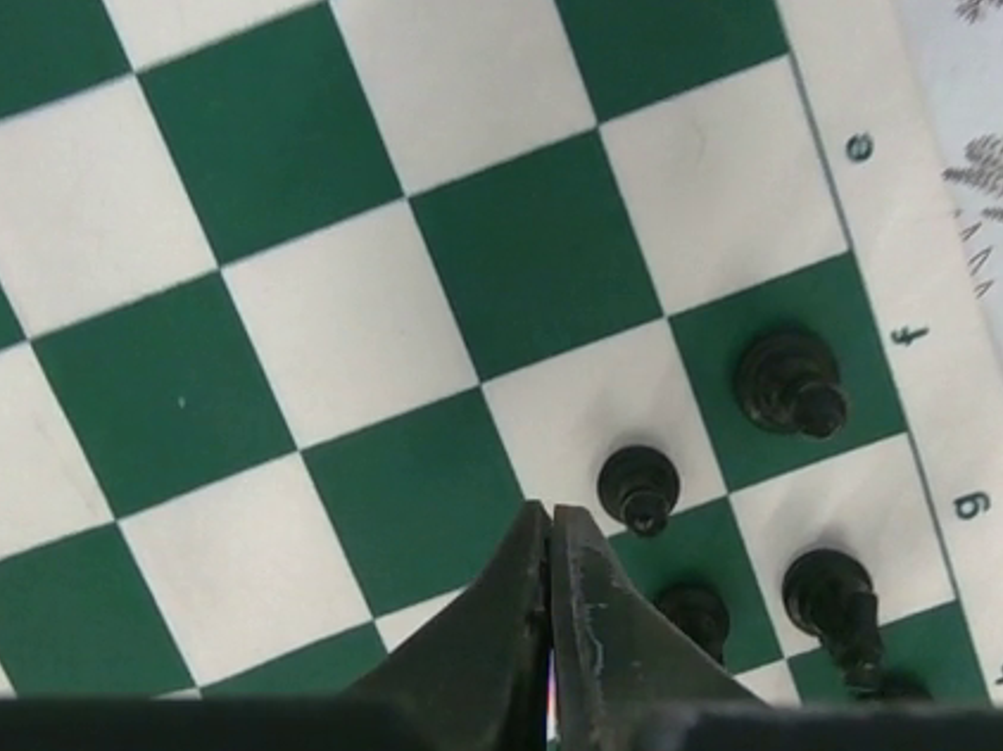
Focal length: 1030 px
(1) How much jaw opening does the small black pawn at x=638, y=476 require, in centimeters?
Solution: 1.5 centimeters
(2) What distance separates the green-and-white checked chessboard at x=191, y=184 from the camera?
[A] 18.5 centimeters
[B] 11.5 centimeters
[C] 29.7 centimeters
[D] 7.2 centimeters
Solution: [A]
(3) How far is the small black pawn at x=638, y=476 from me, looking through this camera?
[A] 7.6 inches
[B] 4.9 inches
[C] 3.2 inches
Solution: [A]
